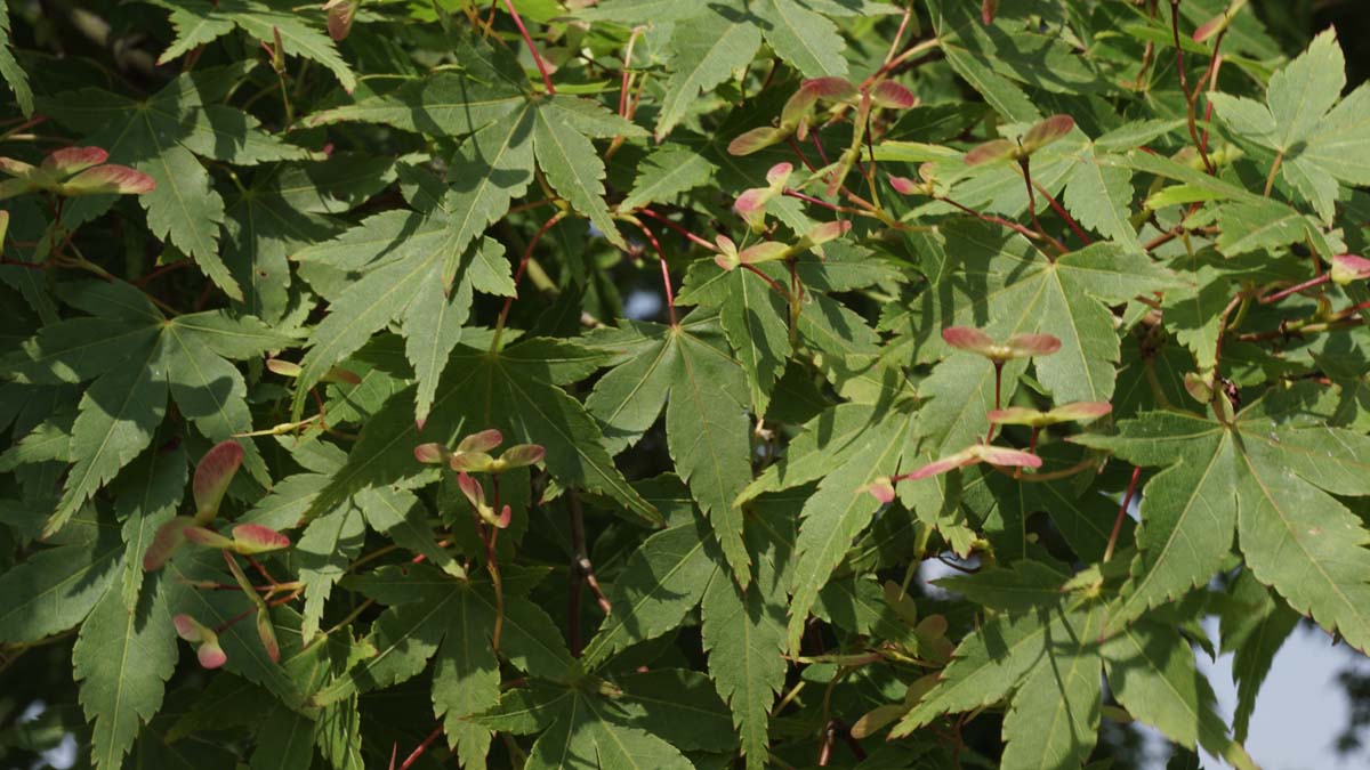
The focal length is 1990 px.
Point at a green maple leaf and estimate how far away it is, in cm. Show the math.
Pixel: (484, 407)
Edge pixels: (361, 437), (590, 418)
Span in pixels = √((590 - 361)² + (437 - 418)²) = 230 px
Actual span ≈ 5.4 cm
Depth = focal length · actual span / span in pixels = 1990 · 5.4 / 230 = 46.7 cm
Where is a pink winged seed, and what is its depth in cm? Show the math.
Pixel: (110, 181)
Edge pixels: (62, 185), (155, 179)
Span in pixels = √((155 - 62)² + (185 - 179)²) = 93 px
Actual span ≈ 2.2 cm
Depth = focal length · actual span / span in pixels = 1990 · 2.2 / 93 = 47.1 cm
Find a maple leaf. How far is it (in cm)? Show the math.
Pixel: (142, 380)
Edge pixels: (29, 380), (287, 335)
Span in pixels = √((287 - 29)² + (380 - 335)²) = 262 px
Actual span ≈ 6.4 cm
Depth = focal length · actual span / span in pixels = 1990 · 6.4 / 262 = 48.6 cm
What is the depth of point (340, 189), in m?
0.524
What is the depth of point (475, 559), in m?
0.482
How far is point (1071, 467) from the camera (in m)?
0.485
